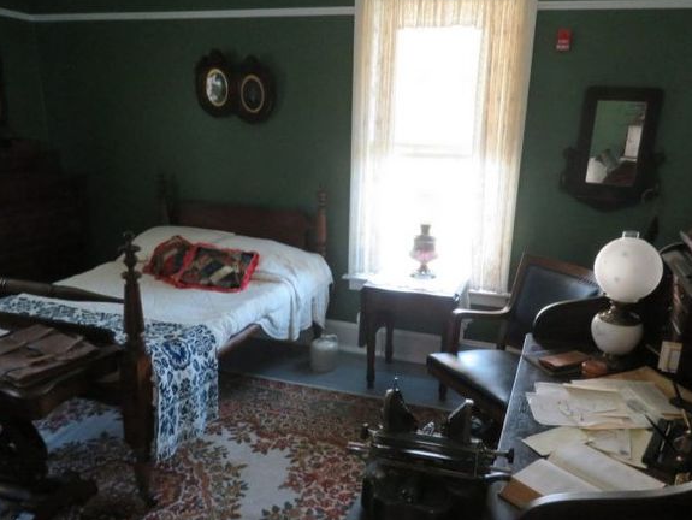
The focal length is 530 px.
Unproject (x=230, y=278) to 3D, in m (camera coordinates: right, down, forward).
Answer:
(-0.69, 0.11, 3.24)

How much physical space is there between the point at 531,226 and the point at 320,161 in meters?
1.49

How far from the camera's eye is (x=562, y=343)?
201 centimetres

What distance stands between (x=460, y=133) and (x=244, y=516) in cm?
250

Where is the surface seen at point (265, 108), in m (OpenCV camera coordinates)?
(-0.55, -1.04, 3.74)

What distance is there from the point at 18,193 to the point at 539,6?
360cm

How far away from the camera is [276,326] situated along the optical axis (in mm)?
3211

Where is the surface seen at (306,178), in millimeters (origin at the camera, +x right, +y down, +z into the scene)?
(-276, -573, 3799)

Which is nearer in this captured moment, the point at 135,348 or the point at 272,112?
the point at 135,348

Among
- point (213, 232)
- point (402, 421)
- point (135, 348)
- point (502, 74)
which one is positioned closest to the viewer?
point (402, 421)

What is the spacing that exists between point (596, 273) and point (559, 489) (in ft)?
3.09

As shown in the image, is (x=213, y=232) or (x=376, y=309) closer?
(x=376, y=309)

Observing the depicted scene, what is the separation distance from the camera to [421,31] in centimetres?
332

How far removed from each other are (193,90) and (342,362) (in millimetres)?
2251

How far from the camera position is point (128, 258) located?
200 centimetres

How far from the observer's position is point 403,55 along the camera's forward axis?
3394 millimetres

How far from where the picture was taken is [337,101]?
142 inches

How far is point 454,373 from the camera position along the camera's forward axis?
2432 millimetres

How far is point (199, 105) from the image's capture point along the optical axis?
3970 mm

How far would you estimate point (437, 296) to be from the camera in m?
3.05

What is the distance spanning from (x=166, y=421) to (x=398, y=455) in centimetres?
153

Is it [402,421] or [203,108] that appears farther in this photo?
[203,108]

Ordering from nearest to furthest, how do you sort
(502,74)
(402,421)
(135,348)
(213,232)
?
(402,421)
(135,348)
(502,74)
(213,232)
